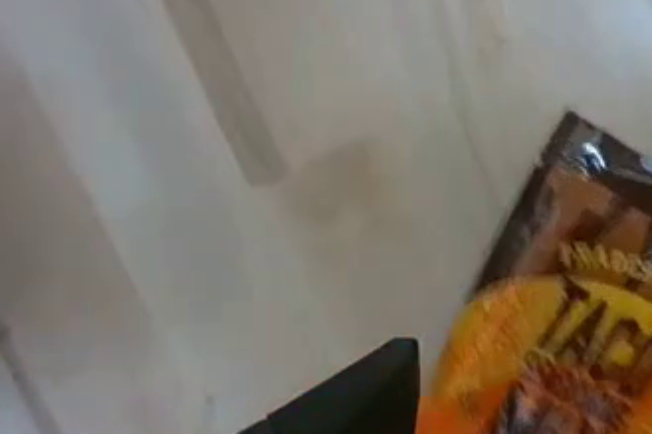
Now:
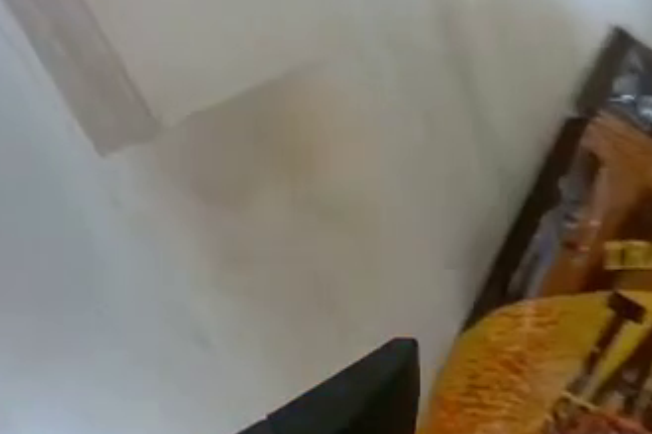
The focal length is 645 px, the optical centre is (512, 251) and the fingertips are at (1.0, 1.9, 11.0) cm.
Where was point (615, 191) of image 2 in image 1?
[566, 212]
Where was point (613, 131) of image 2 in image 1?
[565, 175]
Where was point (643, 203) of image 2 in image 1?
[585, 221]
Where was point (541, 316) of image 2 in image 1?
[519, 294]
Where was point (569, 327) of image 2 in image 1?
[538, 303]
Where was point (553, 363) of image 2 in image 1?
[527, 326]
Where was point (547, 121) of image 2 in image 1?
[524, 169]
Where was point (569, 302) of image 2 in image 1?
[538, 285]
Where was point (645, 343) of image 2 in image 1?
[590, 317]
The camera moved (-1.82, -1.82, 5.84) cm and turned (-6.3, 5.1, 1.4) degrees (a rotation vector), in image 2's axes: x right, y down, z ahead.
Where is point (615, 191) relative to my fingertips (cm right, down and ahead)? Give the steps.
In image 1: (566, 212)
Lens distortion: small
Corrected for the turn = (566, 212) rotated by (6.3, -5.1, -1.4) degrees = (507, 140)
Shift in x = 507 - 615 = -108 px
Pixels from centre = 507 - 512 = -5 px
Depth = (focal length * move right - pixels from centre * move ahead) / shift = (645 * (-1.82) - (-5) * 5.84) / (-108) = (-1173.9 - (-29.2)) / (-108) = -1144.7 / (-108) = 10.6 cm
Right of the camera = (x - centre x) * depth / focal length = (615 - 512) * 10.6 / 645 = 1.7 cm
Down from the camera = (y - centre y) * depth / focal length = (191 - 251) * 10.6 / 645 = -1.0 cm
From the fingertips = (right, down, depth) - fingertips = (1.7, -1.0, 10.6) - (1.0, 1.9, 11.0) = (0.7, -2.9, -0.4) cm
Between the fingers? no
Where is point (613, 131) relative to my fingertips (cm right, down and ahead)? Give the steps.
In image 1: (565, 175)
Lens distortion: small
Corrected for the turn = (565, 175) rotated by (6.3, -5.1, -1.4) degrees = (505, 102)
Shift in x = 505 - 613 = -108 px
Pixels from centre = 505 - 512 = -7 px
Depth = (focal length * move right - pixels from centre * move ahead) / shift = (645 * (-1.82) - (-7) * 5.84) / (-108) = (-1173.9 - (-40.88)) / (-108) = -1133.02 / (-108) = 10.5 cm
Right of the camera = (x - centre x) * depth / focal length = (613 - 512) * 10.5 / 645 = 1.6 cm
Down from the camera = (y - centre y) * depth / focal length = (131 - 251) * 10.5 / 645 = -2.0 cm
From the fingertips = (right, down, depth) - fingertips = (1.6, -2.0, 10.5) - (1.0, 1.9, 11.0) = (0.6, -3.9, -0.5) cm
Between the fingers? no
